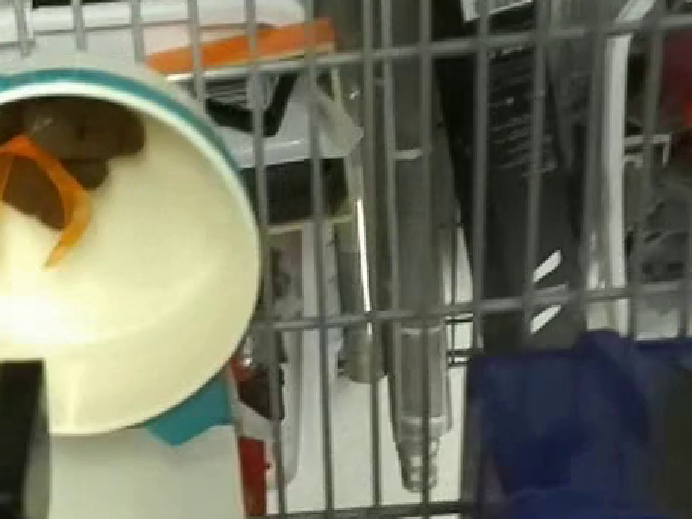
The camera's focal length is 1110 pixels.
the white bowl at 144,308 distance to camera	412 mm
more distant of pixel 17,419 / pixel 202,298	pixel 202,298
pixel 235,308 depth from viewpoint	377 mm
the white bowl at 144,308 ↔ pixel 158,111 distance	100 mm
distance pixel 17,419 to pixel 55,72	233 mm
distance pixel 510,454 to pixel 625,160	621 mm
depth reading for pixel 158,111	336 mm
